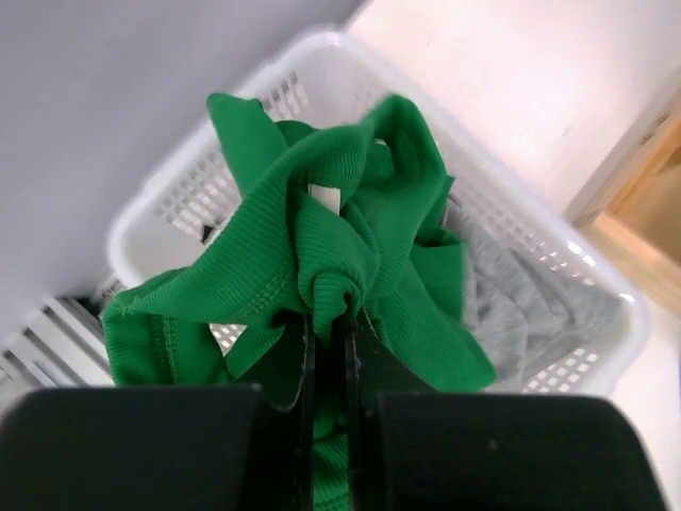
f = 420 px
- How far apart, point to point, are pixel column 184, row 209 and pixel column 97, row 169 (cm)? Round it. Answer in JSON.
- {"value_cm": 8}
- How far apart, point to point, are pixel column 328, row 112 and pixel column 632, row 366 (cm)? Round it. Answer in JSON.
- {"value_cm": 37}
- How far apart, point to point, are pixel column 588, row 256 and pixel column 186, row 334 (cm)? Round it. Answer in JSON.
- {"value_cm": 28}
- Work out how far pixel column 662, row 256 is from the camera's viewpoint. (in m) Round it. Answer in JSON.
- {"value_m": 0.35}
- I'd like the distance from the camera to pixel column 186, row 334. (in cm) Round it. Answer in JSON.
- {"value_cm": 14}
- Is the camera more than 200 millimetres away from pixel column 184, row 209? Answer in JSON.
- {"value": true}
